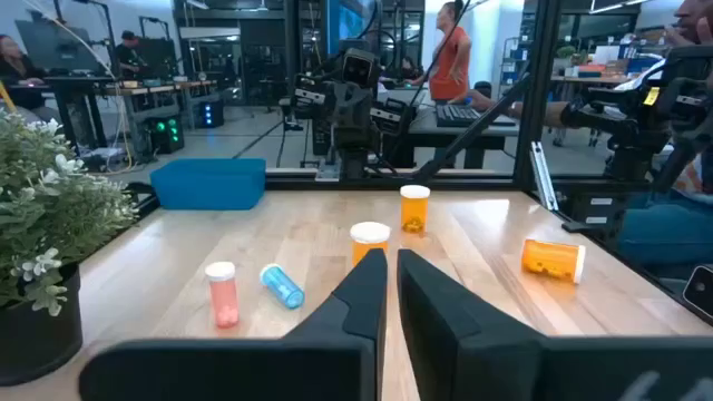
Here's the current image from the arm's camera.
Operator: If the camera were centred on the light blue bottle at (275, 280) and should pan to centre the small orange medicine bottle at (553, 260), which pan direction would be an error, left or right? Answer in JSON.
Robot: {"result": "left"}
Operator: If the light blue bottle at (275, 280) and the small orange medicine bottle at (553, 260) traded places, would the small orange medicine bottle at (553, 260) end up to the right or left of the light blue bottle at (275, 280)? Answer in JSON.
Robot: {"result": "left"}
